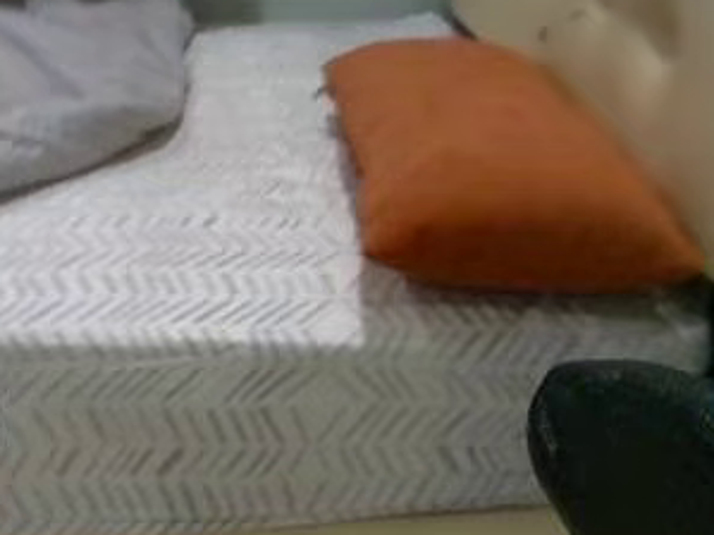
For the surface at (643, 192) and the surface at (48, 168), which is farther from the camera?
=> the surface at (48, 168)
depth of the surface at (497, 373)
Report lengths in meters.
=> roughly 0.779 m
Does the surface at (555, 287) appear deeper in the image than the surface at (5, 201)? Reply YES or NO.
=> NO
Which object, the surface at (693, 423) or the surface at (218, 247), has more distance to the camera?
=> the surface at (218, 247)
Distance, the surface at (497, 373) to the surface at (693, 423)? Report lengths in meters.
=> roughly 0.703 m
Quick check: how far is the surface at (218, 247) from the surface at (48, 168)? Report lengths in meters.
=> roughly 0.216 m
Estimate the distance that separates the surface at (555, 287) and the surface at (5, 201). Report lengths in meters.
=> roughly 0.493 m
